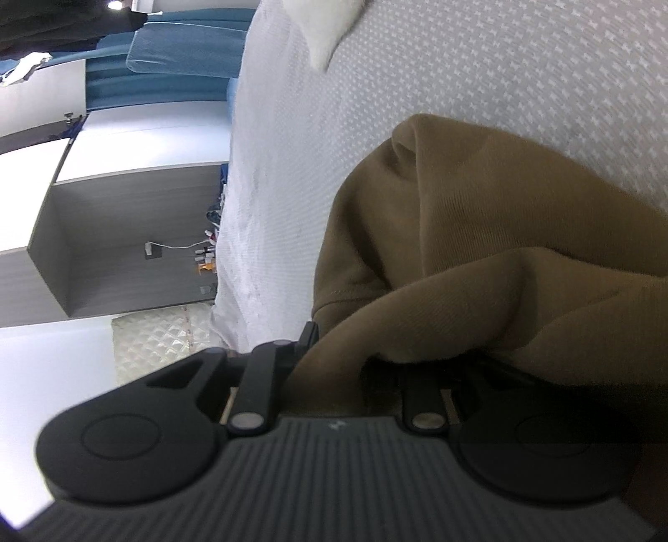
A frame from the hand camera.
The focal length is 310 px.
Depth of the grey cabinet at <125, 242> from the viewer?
That's 132.3 cm.
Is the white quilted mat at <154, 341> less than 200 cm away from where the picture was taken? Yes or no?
yes
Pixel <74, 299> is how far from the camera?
Its depth is about 107.2 cm.
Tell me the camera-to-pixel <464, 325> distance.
Somewhere near 7.1 cm.
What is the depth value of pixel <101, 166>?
The depth is 104.5 cm.
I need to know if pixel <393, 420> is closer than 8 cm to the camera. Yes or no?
yes
